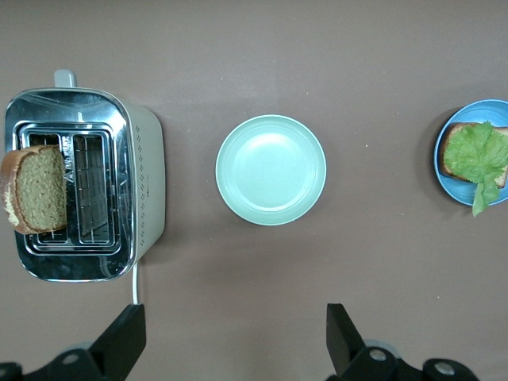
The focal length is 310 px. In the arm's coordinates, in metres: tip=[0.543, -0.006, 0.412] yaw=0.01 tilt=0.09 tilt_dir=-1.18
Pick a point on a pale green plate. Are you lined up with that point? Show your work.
Pale green plate: pixel (271, 171)
Spot straight below the gripper: (243, 188)
Error right in the picture: about 0.052 m
Error up in the picture: about 0.031 m
Picture right, in the arm's axes = (cos(yaw), sin(yaw)) = (cos(0.01), sin(0.01)) = (1.000, 0.010)
Picture up, in the arm's axes = (-sin(yaw), cos(yaw)) = (-0.010, 1.000)
Move = error right * picture right + error up * picture up = 0.052 * (1.000, 0.010) + 0.031 * (-0.010, 1.000) = (0.052, 0.032) m
Target = tip + move = (0.543, -0.006) + (0.052, 0.032) = (0.595, 0.026) m
Length of the move = sqrt(0.052^2 + 0.032^2) = 0.061 m
Lined up (within 0.02 m)? 0.061 >= 0.02, so no
